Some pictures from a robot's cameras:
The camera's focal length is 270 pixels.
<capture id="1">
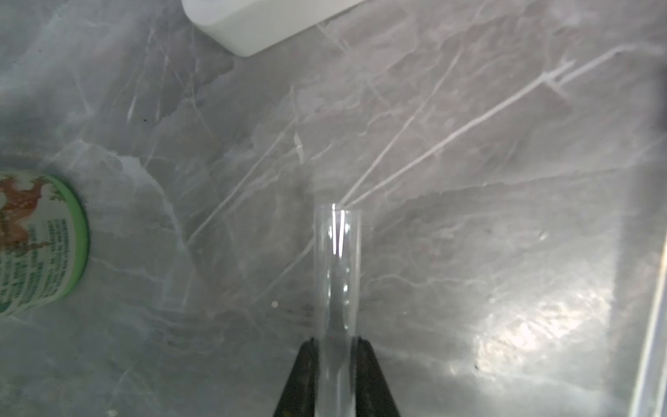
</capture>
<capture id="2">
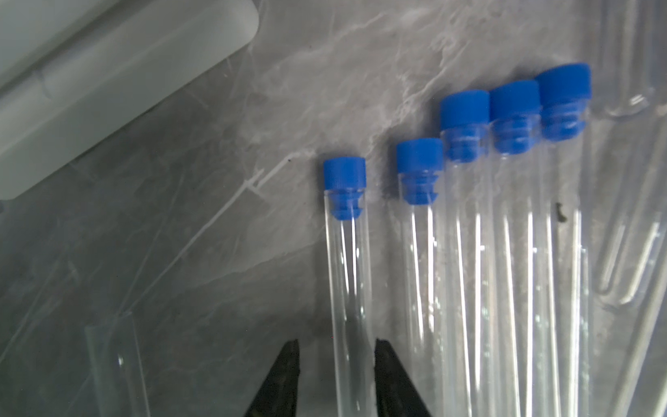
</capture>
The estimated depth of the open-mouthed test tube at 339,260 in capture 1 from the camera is 10.6 cm.
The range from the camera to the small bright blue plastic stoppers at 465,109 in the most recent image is 8.7 cm.
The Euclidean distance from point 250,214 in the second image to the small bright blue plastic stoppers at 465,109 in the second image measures 8.7 cm.
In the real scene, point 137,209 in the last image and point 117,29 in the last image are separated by 6.4 cm, point to point.
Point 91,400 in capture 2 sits 12.4 cm from the camera.
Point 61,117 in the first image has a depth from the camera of 14.4 cm.
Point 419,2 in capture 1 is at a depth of 9.4 cm.
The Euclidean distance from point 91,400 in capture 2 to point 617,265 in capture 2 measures 21.5 cm.
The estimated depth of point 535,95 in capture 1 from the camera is 8.6 cm.
